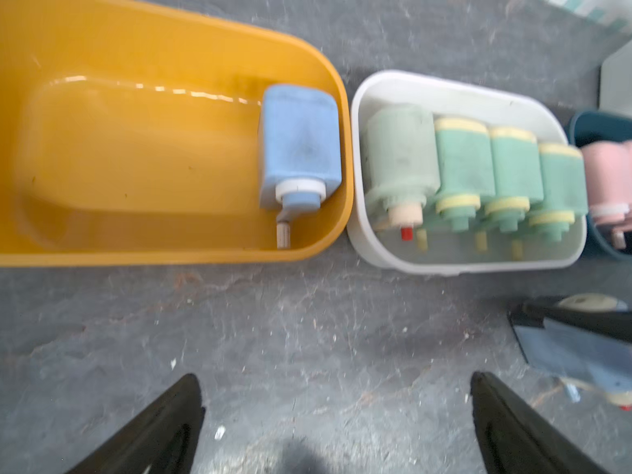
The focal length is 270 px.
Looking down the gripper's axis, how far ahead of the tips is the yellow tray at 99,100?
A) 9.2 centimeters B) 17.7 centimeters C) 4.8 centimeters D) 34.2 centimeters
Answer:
B
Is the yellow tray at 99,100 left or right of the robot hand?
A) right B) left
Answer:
B
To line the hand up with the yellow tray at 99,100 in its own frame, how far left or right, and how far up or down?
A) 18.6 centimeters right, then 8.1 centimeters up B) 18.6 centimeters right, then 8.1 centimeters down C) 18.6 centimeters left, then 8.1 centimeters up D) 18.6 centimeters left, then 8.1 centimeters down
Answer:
C
